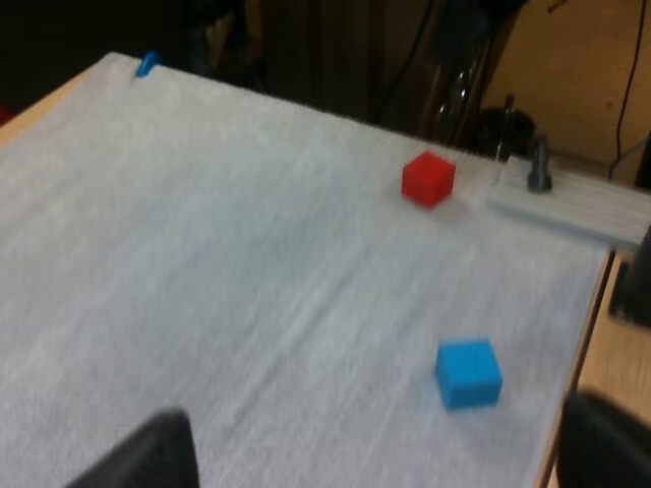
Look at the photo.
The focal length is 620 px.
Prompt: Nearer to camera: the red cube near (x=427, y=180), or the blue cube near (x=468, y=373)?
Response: When the red cube near (x=427, y=180) and the blue cube near (x=468, y=373) are compared by distance to the camera, the closer is the blue cube.

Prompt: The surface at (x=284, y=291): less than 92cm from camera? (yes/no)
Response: yes

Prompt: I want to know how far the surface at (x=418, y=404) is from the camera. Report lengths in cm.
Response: The estimated depth of the surface at (x=418, y=404) from the camera is 44.9cm.

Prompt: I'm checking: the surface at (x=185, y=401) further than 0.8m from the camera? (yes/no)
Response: no

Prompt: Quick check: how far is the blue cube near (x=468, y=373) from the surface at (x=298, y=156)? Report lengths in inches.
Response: The blue cube near (x=468, y=373) and the surface at (x=298, y=156) sit about 10.9in from each other.

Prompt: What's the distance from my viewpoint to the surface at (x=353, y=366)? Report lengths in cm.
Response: The surface at (x=353, y=366) has a depth from the camera of 46.5cm.

